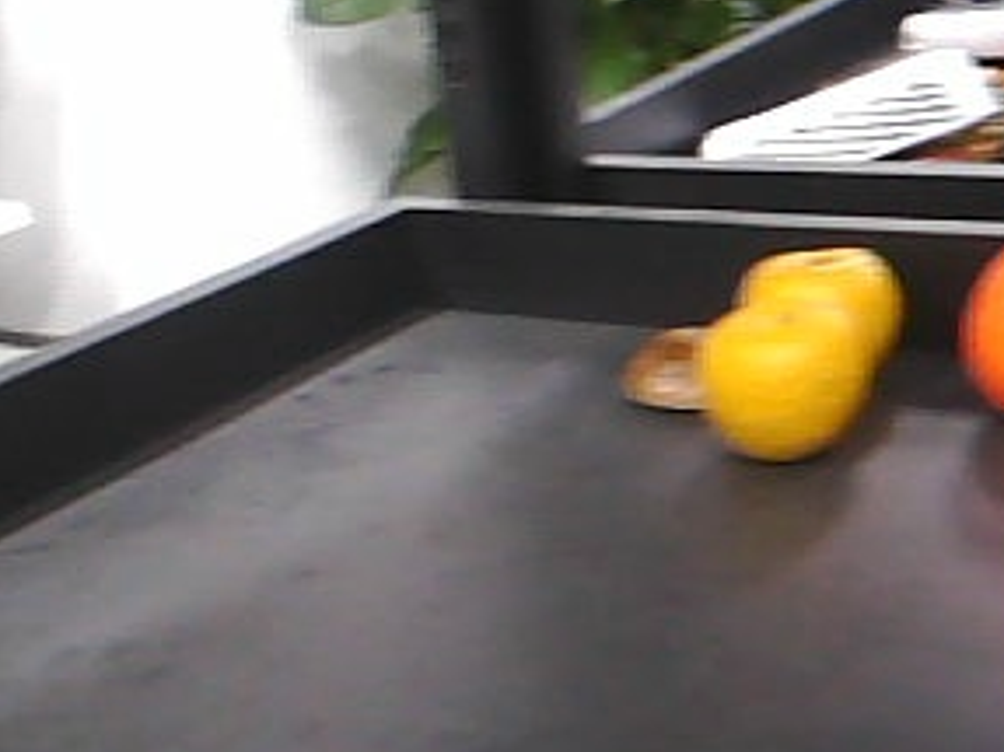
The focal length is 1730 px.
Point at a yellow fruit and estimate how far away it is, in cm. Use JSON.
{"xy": [785, 365], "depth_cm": 83.8}
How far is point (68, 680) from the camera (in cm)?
73.9
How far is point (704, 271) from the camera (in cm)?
104.8
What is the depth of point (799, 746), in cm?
63.3
